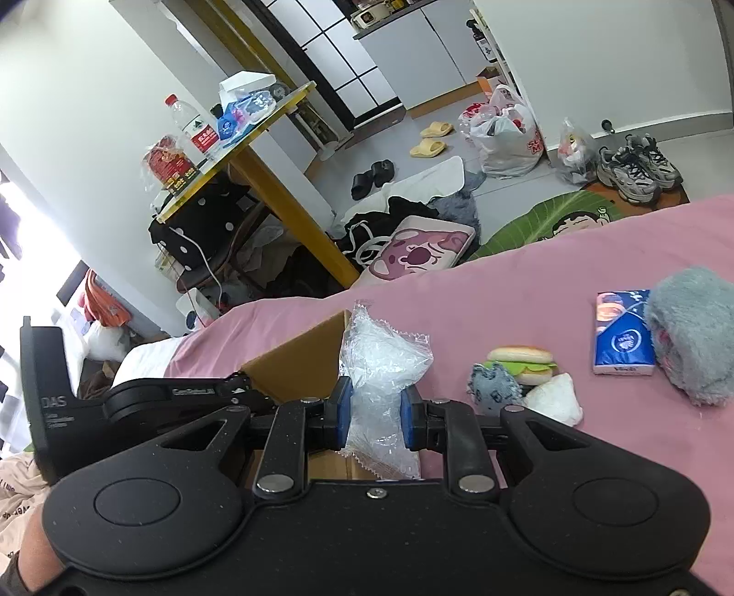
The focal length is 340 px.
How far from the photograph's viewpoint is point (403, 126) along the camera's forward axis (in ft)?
7.11

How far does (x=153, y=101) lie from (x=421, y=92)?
168.1cm

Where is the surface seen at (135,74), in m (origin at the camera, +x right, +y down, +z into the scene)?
(-1.031, -0.976, 0.923)

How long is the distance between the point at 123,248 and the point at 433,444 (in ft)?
5.11

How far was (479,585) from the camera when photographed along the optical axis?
0.109ft

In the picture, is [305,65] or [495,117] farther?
[305,65]

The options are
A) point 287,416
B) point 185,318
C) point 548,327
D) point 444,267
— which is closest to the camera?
point 287,416

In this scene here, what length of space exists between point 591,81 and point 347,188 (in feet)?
4.84

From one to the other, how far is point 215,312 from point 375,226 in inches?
27.35

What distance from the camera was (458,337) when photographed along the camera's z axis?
323 mm

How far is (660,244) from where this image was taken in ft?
0.78

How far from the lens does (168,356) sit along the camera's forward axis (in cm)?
73.0

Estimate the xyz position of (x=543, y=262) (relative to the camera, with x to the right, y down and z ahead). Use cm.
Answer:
(16.7, -4.1, 31.3)

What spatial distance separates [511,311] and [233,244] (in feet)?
3.49

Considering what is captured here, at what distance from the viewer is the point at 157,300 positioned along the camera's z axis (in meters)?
1.27

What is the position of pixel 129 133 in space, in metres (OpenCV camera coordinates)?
(-1.076, -0.736, 1.049)

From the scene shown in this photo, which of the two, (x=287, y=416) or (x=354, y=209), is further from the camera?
(x=354, y=209)

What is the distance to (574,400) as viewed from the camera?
20.5cm

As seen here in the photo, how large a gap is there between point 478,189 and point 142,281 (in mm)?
1448

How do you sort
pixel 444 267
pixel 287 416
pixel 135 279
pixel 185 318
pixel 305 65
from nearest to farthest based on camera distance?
pixel 287 416
pixel 444 267
pixel 135 279
pixel 185 318
pixel 305 65

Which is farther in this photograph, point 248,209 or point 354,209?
point 354,209

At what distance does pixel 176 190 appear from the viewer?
2.368 ft

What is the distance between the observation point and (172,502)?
0.04 metres
